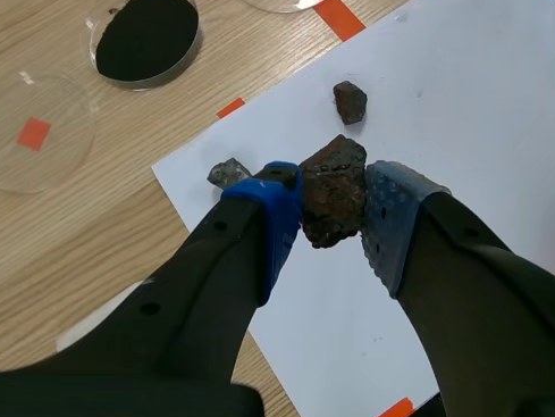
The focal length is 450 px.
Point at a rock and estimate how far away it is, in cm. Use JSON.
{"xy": [335, 183], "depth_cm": 14.0}
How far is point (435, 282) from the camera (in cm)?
10.8
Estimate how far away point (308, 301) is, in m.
0.26
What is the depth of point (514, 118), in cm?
28.2
